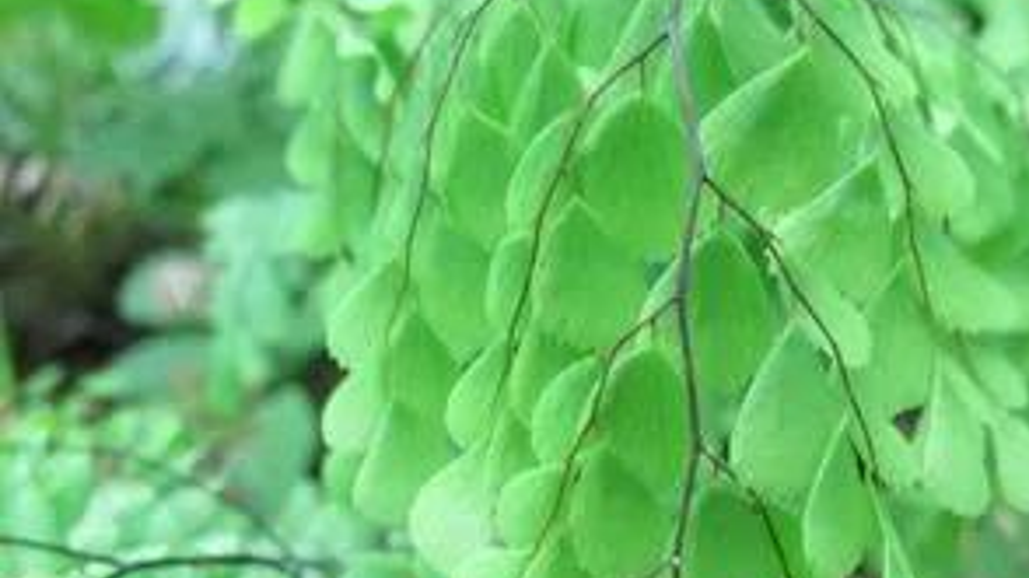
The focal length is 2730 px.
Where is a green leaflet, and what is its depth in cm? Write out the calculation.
Position in the image: (785, 422)
Edges: (768, 499), (803, 331)
Apparent span = sqrt((803 - 768)**2 + (499 - 331)**2) = 172 px
Actual span ~ 1.7 cm
Distance = focal length * actual span / apparent span = 2730 * 1.7 / 172 = 27.0 cm
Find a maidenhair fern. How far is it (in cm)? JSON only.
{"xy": [684, 418], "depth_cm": 28.2}
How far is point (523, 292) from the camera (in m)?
0.294
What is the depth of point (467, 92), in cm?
31.9
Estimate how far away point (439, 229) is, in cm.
31.4
